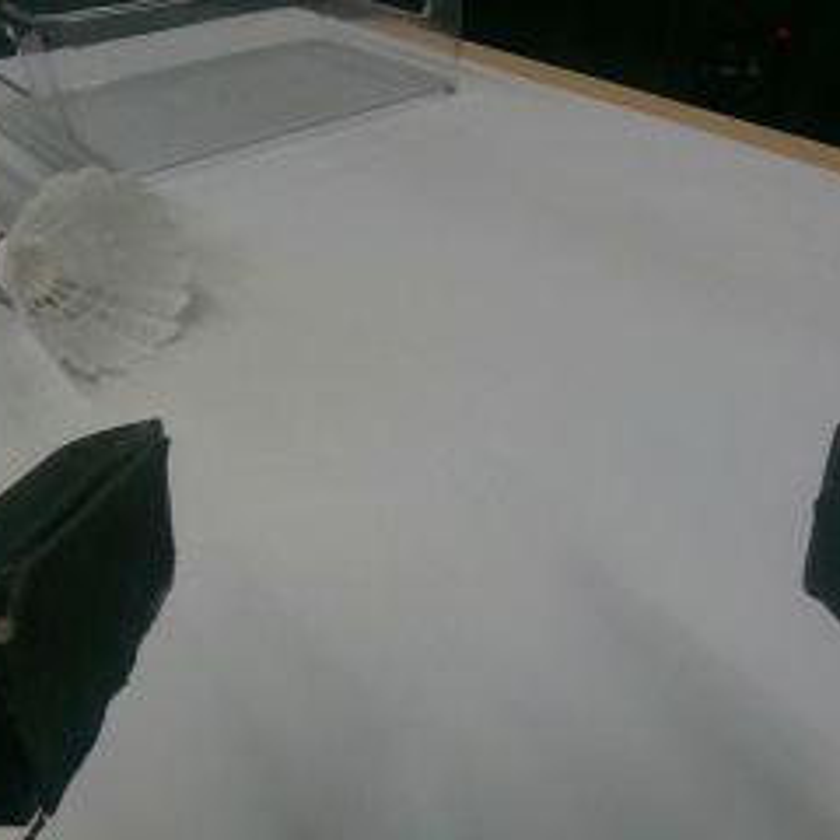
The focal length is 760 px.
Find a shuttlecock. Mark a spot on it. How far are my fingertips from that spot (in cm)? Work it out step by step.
Where the fingertips would meet: at (472, 463), depth ≈ 11.2 cm
Shuttlecock: at (92, 264), depth ≈ 25.7 cm
Forward = object depth - fingertip depth = 25.7 - 11.2 = 14.5 cm
Right of the fingertips ≈ -11.7 cm
Down from the fingertips ≈ -5.9 cm
Distance = √(forward² + right² + down²) = √(14.5² + (-11.7)² + (-5.9)²) = 19.5 cm
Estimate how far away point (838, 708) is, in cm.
16.5
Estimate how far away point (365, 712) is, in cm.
16.4
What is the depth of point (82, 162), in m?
0.360
